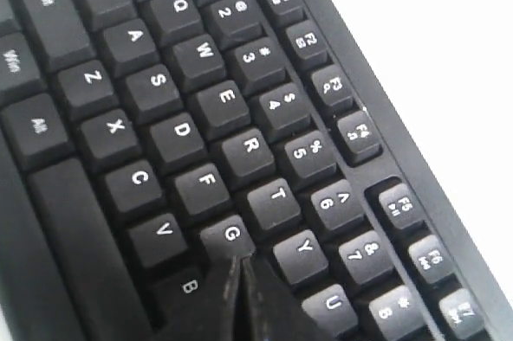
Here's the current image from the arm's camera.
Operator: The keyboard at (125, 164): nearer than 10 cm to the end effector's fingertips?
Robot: yep
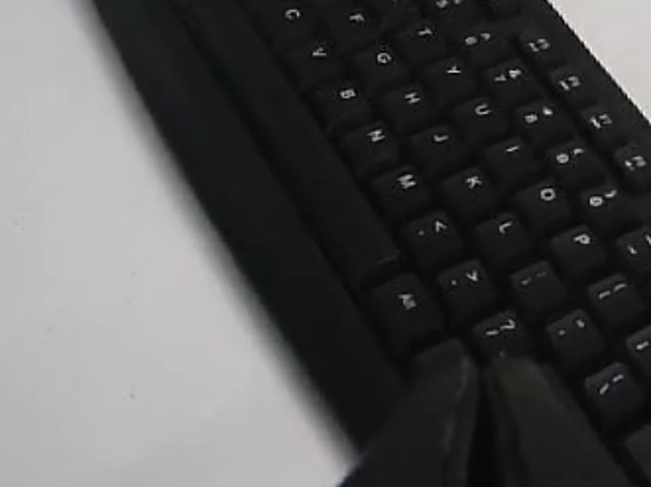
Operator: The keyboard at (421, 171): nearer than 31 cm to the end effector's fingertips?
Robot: yep
